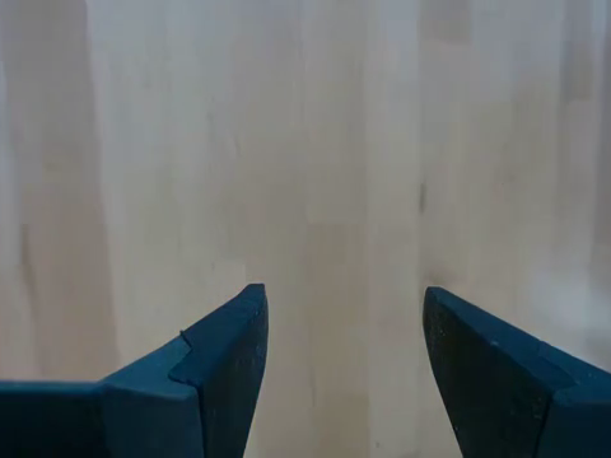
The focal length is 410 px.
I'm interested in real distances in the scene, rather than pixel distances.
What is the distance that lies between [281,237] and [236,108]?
0.10 meters

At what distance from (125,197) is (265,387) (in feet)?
0.58

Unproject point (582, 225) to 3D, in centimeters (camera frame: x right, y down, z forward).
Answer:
(26.5, -0.3, 38.9)

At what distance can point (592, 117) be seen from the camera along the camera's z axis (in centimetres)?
37.8

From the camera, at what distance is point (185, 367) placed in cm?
6.3

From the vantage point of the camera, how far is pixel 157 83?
27.9cm

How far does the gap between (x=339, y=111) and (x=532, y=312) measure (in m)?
0.26

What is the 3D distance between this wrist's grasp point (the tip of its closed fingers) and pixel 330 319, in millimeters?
227

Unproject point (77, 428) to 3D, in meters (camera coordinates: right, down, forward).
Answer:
(-0.020, 0.018, 0.036)

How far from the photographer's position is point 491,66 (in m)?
0.34

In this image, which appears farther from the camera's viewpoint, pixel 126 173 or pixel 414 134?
pixel 414 134

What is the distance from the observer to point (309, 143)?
31.1 cm

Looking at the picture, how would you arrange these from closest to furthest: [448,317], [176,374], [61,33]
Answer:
[176,374], [448,317], [61,33]

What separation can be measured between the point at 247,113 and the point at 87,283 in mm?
161

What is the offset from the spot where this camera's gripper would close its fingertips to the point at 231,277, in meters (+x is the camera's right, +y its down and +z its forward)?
(-0.066, 0.016, 0.196)

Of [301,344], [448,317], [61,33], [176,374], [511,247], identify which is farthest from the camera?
[511,247]

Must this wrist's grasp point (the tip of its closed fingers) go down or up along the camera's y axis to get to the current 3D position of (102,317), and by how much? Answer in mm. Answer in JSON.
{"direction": "down", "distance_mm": 41}

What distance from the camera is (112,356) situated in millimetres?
289

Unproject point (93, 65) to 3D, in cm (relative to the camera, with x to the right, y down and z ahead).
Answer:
(-13.8, -10.6, 26.8)

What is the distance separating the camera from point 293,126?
0.31m

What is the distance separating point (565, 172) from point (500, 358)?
14.94 inches

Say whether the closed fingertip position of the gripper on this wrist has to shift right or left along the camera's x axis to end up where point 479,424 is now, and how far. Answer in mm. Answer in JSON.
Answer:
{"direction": "right", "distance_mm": 21}

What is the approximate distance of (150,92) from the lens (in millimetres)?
279

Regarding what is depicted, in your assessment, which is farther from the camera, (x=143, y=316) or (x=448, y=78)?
(x=448, y=78)

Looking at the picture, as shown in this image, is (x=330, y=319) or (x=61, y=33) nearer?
(x=61, y=33)

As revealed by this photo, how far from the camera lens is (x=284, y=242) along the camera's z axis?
31.3 cm
